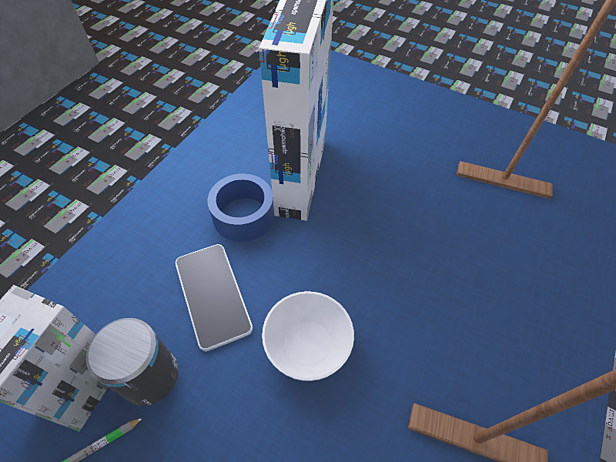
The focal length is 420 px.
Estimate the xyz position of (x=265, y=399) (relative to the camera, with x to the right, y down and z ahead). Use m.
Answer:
(-0.054, 0.214, 0.530)

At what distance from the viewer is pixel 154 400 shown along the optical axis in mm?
514

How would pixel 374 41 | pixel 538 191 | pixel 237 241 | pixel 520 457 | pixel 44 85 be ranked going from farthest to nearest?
1. pixel 374 41
2. pixel 44 85
3. pixel 538 191
4. pixel 237 241
5. pixel 520 457

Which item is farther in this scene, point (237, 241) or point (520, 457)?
point (237, 241)

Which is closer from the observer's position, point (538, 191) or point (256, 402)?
point (256, 402)

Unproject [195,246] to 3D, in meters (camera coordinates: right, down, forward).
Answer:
(-0.177, 0.025, 0.657)

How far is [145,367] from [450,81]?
205.5 centimetres

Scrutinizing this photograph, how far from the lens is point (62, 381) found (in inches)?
17.55

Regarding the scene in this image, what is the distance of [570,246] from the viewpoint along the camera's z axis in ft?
2.183

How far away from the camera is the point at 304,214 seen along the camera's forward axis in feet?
2.209

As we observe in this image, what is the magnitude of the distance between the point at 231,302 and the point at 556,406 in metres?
0.406

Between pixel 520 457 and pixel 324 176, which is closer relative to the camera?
pixel 520 457

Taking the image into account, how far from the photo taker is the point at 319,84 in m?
0.569

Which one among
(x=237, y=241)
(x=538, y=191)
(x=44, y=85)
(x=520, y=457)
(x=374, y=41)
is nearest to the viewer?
(x=520, y=457)

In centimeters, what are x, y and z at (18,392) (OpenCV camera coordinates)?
(-27.1, 15.1, 39.0)

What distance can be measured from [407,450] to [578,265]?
0.395 meters

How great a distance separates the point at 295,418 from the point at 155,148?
153.7cm

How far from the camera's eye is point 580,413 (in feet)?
1.719

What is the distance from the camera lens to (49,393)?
43.2 centimetres

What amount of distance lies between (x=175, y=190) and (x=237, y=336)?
29.6 cm

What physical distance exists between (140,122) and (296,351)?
165.0 centimetres

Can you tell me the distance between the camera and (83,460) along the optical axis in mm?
489

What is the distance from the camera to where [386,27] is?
7.684 ft
